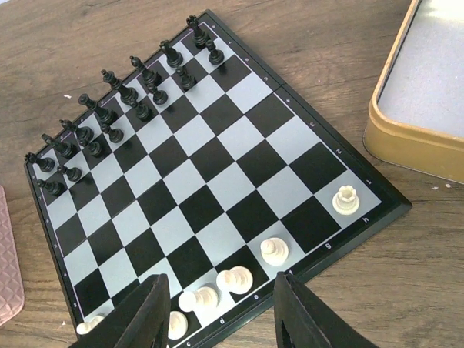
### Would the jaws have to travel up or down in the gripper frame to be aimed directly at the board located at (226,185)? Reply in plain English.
To aim directly at the board located at (226,185), the end effector must shift, in its own frame, down.

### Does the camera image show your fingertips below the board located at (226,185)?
Yes.

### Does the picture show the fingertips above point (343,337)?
Yes.

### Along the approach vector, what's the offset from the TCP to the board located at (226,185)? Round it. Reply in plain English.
Ignoring sideways offset, the board located at (226,185) is ahead of the fingertips along the tool axis by 16 centimeters.

